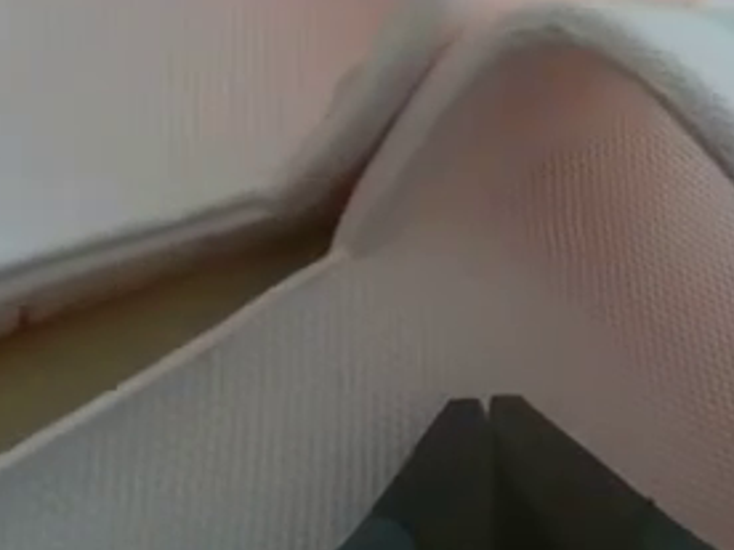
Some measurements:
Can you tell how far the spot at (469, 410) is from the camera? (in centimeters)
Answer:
approx. 10.1 centimeters
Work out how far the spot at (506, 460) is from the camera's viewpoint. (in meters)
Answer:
approx. 0.086 meters
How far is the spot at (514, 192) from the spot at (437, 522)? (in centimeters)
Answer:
approx. 7.2 centimeters
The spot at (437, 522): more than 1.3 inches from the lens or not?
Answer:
yep
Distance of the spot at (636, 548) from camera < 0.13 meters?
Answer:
yep
